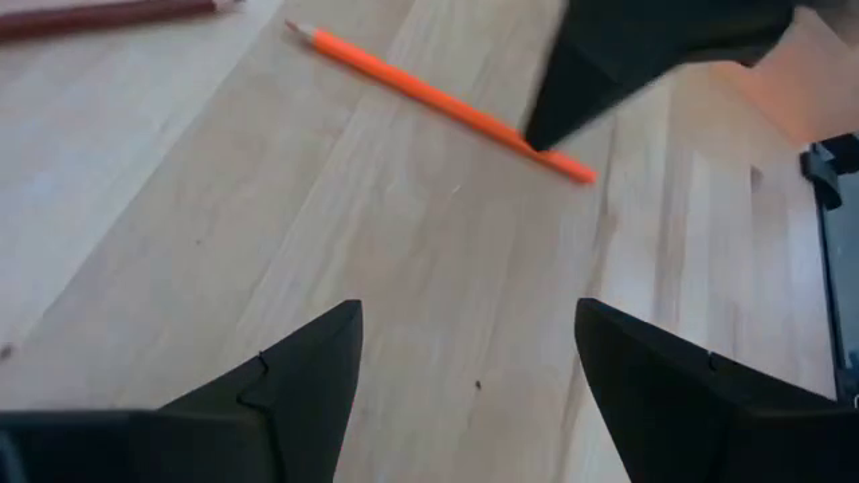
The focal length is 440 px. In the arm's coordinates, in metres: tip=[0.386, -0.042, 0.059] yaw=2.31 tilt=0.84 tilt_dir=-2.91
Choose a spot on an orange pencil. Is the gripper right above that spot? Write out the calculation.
Orange pencil: at (436, 98)
Going straight down, the gripper lands at: (379, 349)
Offset right in the picture ≈ 0.021 m
Offset up in the picture ≈ 0.118 m
Picture right, in the arm's axes = (cos(yaw), sin(yaw)) = (cos(2.31), sin(2.31)) = (-0.674, 0.739)
Picture up, in the arm's axes = (-sin(yaw), cos(yaw)) = (-0.739, -0.674)
Move = offset right * picture right + offset up * picture up = 0.021 * (-0.674, 0.739) + 0.118 * (-0.739, -0.674) = (-0.101, -0.064) m
Goal = tip + move = (0.386, -0.042) + (-0.101, -0.064) = (0.285, -0.106) m
Distance to move = sqrt((-0.101)^2 + (-0.064)^2) = 0.120 m
Lined up (within 0.02 m)? 0.120 >= 0.02, so no
